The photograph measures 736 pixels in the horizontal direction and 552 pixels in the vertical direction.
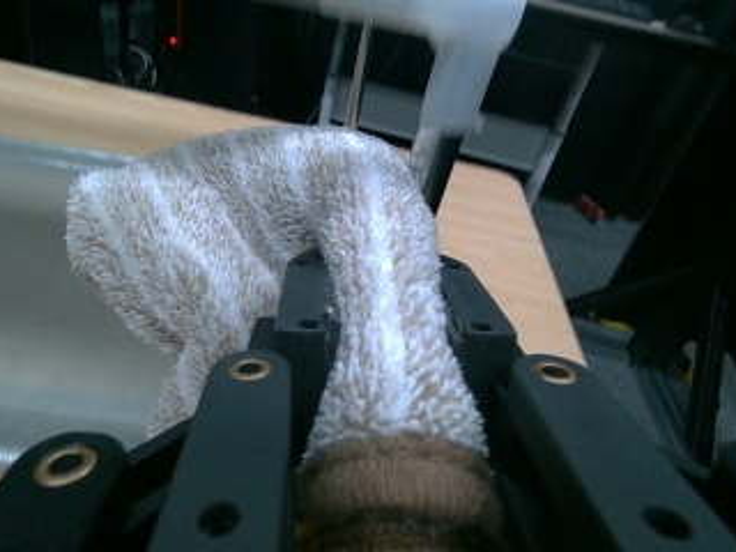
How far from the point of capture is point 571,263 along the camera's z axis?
1683mm

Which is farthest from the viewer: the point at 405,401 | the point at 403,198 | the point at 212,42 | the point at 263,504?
the point at 212,42

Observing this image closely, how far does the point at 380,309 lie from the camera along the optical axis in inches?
3.52

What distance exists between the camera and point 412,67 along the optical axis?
174.6cm

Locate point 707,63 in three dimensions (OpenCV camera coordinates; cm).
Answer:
(67.4, -42.5, 104.1)

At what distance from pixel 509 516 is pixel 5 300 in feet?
0.927

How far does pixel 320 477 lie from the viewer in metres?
0.070

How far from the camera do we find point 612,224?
2.006 metres

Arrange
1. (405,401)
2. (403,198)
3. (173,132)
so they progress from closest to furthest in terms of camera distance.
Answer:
(405,401) < (403,198) < (173,132)

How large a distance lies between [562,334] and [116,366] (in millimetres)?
268

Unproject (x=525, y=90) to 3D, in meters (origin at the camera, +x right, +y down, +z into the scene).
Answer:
(0.509, -0.603, 1.660)

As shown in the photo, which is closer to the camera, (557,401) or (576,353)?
(557,401)

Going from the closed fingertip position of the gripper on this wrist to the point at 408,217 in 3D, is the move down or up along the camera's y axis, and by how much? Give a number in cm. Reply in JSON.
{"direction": "up", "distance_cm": 2.0}

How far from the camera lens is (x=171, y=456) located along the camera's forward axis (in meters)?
0.069

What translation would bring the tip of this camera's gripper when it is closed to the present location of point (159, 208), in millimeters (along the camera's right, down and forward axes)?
(-58, -25, 20)

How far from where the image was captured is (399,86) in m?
1.778

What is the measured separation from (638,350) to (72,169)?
1.346 metres

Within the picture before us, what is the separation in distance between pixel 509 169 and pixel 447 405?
1751 mm

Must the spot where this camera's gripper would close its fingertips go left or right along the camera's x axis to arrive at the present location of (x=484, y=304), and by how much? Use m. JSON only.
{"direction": "right", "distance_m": 0.020}

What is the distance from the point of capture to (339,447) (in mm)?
73

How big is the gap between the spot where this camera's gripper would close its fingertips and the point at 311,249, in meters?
0.023

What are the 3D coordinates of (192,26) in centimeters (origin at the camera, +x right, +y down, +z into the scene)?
(-63.1, -89.5, 174.1)

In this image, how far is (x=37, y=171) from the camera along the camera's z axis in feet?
1.183

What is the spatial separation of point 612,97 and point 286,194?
1919 millimetres

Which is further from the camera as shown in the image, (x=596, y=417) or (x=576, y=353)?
(x=576, y=353)

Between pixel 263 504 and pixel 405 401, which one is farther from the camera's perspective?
pixel 405 401

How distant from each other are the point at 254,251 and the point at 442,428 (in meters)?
0.075
